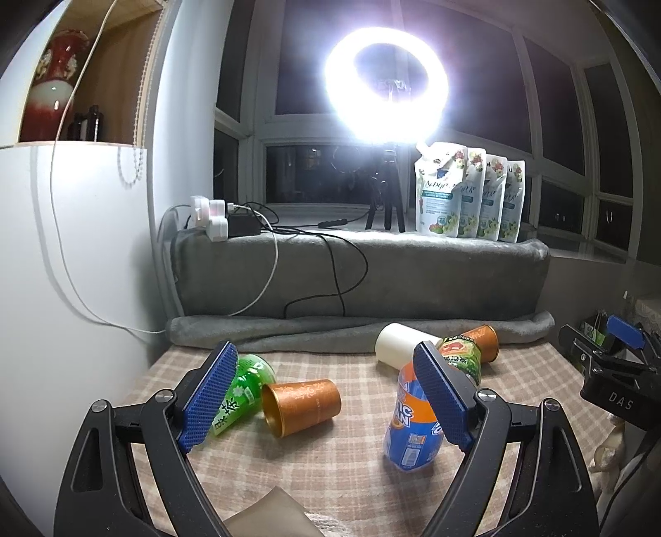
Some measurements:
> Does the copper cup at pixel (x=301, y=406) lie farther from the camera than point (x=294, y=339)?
No
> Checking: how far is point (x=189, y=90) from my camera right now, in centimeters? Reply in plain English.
The z-distance from the camera to point (x=189, y=90) is 43.6 cm.
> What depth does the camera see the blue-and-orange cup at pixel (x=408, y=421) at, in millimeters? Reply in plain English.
Relative to the camera, the blue-and-orange cup at pixel (x=408, y=421) sits at a depth of 189 mm.
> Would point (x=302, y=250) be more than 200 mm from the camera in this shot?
Yes
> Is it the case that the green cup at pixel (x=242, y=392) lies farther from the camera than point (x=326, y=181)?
No
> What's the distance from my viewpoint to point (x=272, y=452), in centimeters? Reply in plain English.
From the lens, point (x=272, y=452) is about 23.7 cm away.
